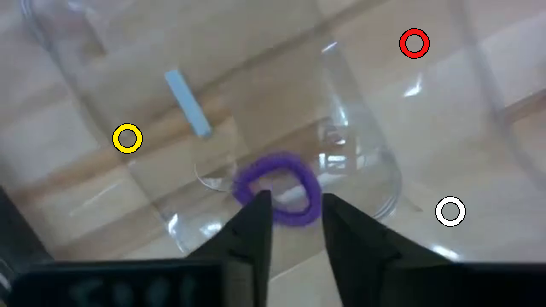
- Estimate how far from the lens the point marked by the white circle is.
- 0.183 m
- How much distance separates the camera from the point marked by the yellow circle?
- 0.167 m
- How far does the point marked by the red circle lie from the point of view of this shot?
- 0.165 m
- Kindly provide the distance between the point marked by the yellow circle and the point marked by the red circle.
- 0.183 m
